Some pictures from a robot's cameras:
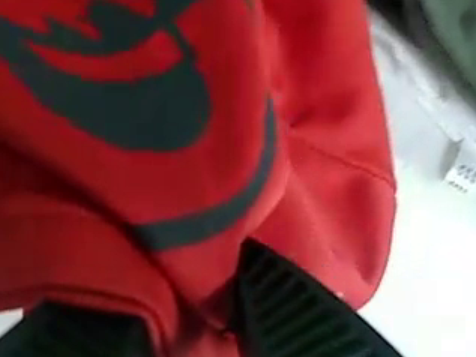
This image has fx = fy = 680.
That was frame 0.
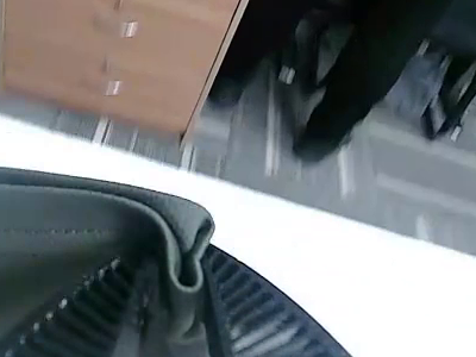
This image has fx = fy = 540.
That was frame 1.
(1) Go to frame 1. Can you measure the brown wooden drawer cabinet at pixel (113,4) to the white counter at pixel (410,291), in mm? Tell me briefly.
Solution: Around 1004 mm.
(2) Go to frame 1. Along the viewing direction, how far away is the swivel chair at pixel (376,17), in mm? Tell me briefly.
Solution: It's roughly 1366 mm from the lens.
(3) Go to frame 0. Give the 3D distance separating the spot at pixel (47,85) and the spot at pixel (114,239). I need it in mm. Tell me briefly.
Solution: About 29 mm.
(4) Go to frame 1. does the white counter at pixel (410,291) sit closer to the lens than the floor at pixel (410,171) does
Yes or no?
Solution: Yes
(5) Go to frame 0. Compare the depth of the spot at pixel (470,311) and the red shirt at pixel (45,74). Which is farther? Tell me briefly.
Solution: The spot at pixel (470,311) is farther.
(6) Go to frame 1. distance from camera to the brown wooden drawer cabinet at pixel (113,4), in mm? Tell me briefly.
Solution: Approximately 1239 mm.
